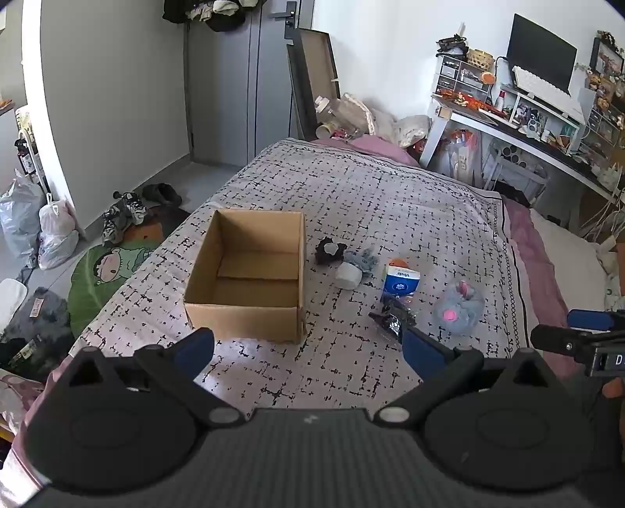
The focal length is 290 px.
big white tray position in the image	Can't see any big white tray
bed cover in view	Yes
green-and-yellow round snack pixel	Green-and-yellow round snack not found
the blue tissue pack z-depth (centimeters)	42
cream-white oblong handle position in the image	Cream-white oblong handle not visible
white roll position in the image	348,275
